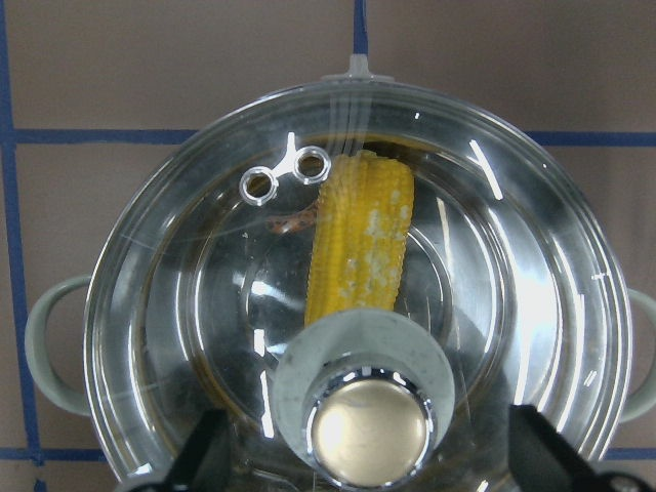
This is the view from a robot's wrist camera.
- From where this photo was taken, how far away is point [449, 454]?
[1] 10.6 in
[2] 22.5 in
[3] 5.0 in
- [1]
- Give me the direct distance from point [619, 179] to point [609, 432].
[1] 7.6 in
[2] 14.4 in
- [1]
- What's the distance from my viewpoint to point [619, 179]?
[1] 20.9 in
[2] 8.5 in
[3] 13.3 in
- [3]
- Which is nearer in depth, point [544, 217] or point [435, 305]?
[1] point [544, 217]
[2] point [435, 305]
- [1]
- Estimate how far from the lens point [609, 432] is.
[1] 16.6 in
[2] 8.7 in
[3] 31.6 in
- [2]
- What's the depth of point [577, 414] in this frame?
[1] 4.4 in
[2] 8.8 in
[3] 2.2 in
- [2]
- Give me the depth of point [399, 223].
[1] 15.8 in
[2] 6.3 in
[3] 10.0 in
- [3]
